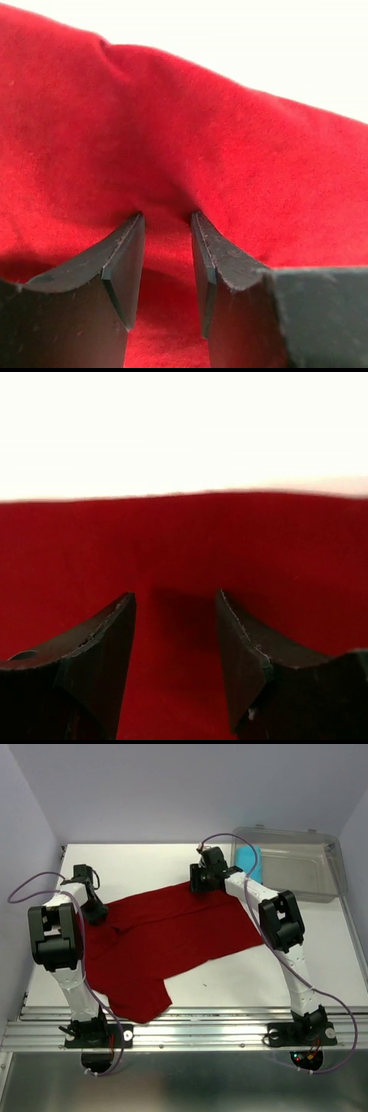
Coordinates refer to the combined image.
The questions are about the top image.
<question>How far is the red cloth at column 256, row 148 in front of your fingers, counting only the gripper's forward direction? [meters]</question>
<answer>I'd say 0.013 m.</answer>
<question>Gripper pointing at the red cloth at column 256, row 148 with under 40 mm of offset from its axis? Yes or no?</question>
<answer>no</answer>
